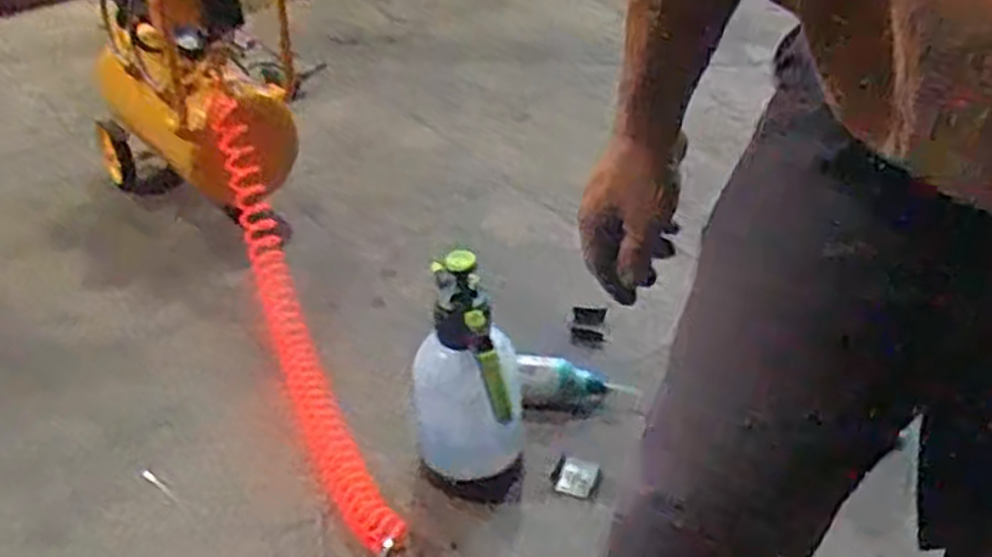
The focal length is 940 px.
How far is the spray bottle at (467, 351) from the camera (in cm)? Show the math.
Endpoints: (453, 249), (475, 482)
Real size ≈ 30.0 cm
Size in pixels = √((475 − 453)² + (482 − 249)²) = 234 px
Distance from the camera = focal length × real size ÷ size in pixels = 940 × 30.0 ÷ 234 = 120.5 cm
